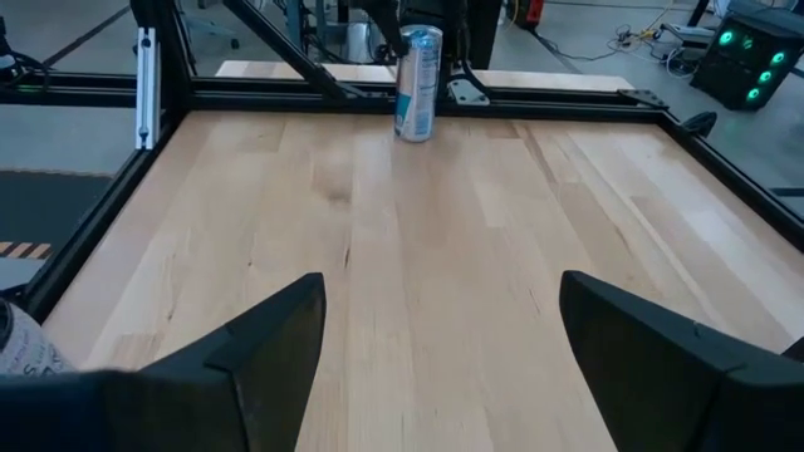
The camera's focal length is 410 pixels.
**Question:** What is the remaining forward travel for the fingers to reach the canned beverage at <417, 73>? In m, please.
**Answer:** 0.428

